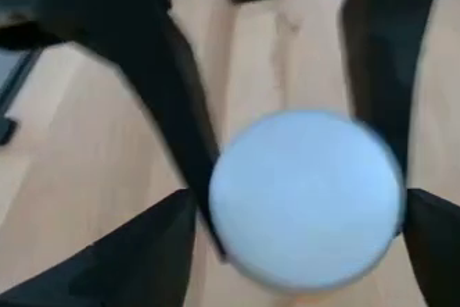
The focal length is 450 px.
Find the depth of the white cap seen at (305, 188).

It's 10.5 cm away.

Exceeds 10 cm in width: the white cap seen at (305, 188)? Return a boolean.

False

